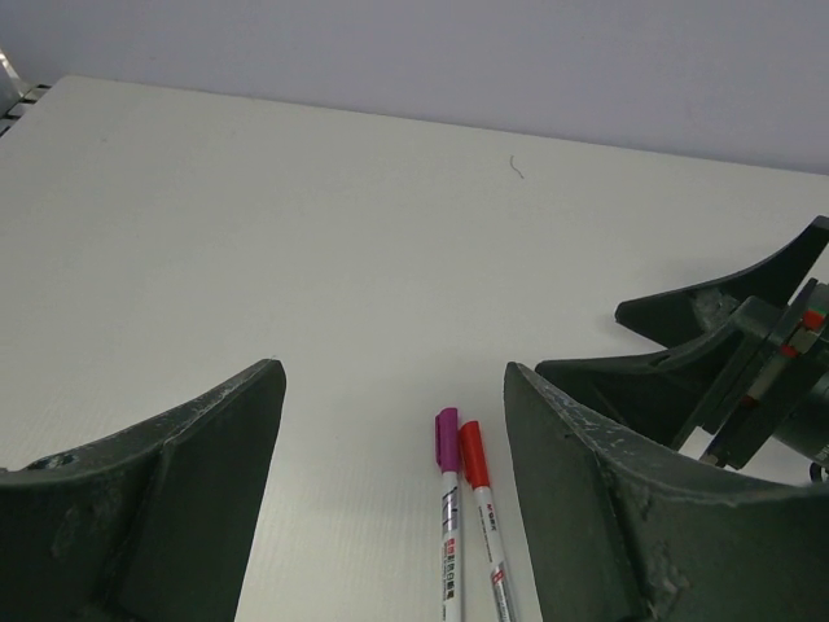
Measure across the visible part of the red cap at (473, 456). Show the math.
Actual size ~ 3.9 cm
Edges: (467, 423), (479, 487)
Size in pixels = sqrt((479 - 467)**2 + (487 - 423)**2) = 65 px
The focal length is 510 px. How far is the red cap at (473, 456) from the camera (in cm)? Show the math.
Distance from the camera = focal length * actual size / size in pixels = 510 * 3.9 / 65 = 30.6 cm
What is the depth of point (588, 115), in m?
0.501
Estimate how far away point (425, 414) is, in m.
0.332
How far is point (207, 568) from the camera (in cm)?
9.6
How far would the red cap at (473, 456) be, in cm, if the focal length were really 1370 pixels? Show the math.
Distance from the camera = focal length * actual size / size in pixels = 1370 * 3.9 / 65 = 82.2 cm
